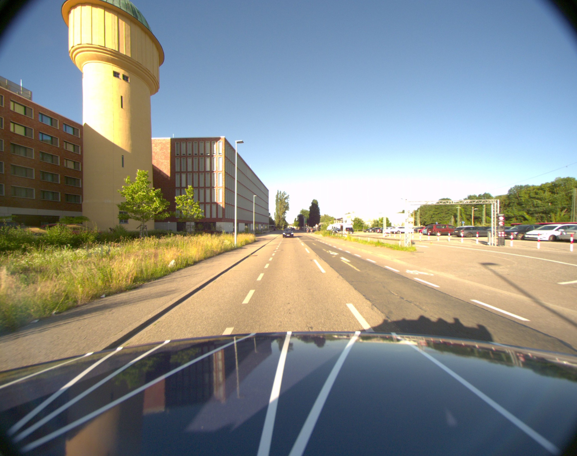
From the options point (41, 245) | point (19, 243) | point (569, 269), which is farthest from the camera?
point (41, 245)

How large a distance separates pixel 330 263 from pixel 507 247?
15.5 metres

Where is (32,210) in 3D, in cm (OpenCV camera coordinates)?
(-3871, -297, 3051)

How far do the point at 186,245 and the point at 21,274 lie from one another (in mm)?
6349

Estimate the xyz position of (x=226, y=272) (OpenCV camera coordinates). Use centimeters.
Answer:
(-253, 168, 808)

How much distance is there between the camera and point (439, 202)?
1509cm

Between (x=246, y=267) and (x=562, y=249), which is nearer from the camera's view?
(x=246, y=267)

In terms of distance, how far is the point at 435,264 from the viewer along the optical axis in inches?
386

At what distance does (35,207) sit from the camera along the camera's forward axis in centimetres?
3089

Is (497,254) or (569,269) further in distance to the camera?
(497,254)

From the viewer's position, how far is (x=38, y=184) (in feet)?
102

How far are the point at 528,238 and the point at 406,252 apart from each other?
625 inches

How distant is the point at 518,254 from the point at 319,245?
43.6 ft

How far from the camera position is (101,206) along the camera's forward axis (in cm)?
2931

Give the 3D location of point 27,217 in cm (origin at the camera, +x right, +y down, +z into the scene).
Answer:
(-4497, -221, 3475)

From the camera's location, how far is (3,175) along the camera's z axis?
27.4m

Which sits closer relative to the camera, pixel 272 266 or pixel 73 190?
pixel 272 266

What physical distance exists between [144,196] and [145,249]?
7431 millimetres

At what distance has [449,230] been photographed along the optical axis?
3137cm

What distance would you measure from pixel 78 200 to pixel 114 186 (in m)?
14.5

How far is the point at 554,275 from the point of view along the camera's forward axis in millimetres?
7233

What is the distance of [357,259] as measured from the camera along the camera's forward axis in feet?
37.0

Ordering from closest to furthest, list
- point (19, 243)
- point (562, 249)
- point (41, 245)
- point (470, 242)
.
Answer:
point (19, 243), point (41, 245), point (562, 249), point (470, 242)
